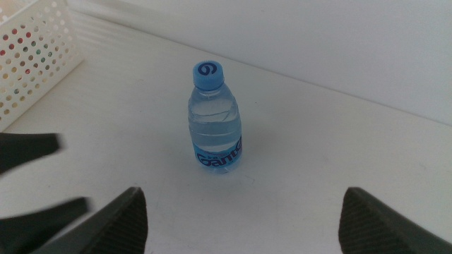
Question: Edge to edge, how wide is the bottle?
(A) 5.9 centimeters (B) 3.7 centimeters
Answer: A

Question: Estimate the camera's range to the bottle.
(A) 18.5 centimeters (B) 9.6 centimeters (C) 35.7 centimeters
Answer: C

